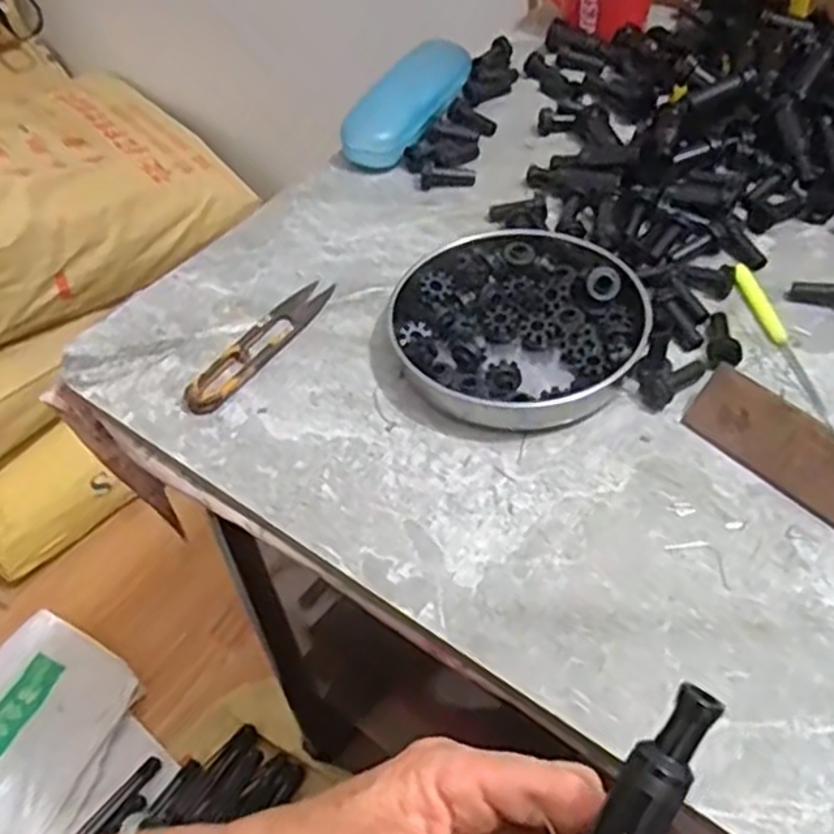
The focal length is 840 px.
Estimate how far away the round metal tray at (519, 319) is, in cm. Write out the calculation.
Edge pixels: (387, 330), (650, 330)
Physical span ≈ 14.7 cm
Span in pixels = 650 - 387 = 263 px
Distance = focal length · physical span / span in pixels = 840 · 14.7 / 263 = 47.0 cm
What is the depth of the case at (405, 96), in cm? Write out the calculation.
Edge pixels: (457, 43), (349, 162)
Physical span ≈ 12.0 cm
Span in pixels = √((457 - 349)² + (162 - 43)²) = 161 px
Distance = focal length · physical span / span in pixels = 840 · 12.0 / 161 = 62.6 cm
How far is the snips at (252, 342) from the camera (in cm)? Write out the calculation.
Edge pixels: (193, 414), (334, 283)
Physical span ≈ 11.1 cm
Span in pixels = √((334 - 193)² + (414 - 283)²) = 192 px
Distance = focal length · physical span / span in pixels = 840 · 11.1 / 192 = 48.6 cm
